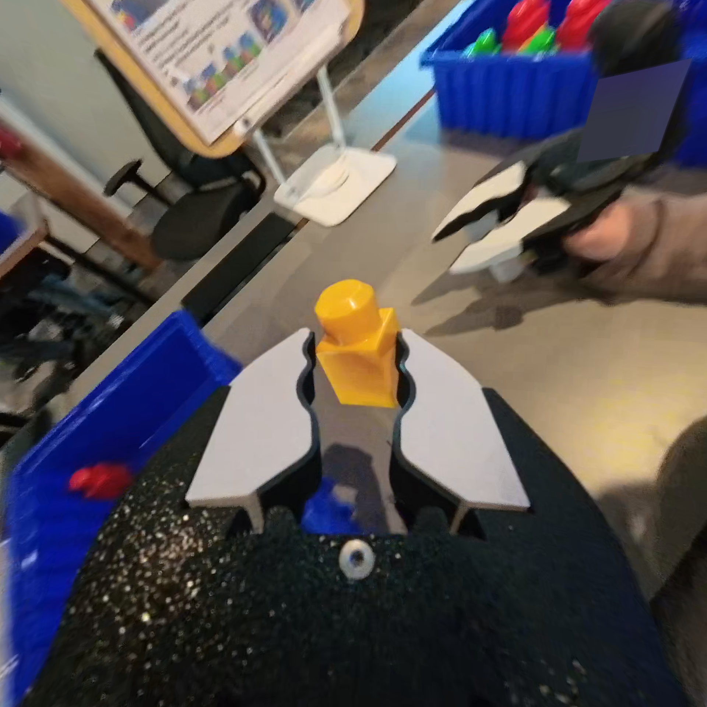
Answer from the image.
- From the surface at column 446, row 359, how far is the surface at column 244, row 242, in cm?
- The distance is about 58.0 centimetres.
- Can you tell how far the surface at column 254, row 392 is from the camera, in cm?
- Looks like 9.1 centimetres.
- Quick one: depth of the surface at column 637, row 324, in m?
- It's roughly 0.273 metres from the lens.
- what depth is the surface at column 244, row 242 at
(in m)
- The surface at column 244, row 242 sits about 0.583 metres away.
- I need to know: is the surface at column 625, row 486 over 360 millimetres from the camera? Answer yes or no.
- no
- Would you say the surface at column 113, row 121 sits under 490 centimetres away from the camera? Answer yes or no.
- yes
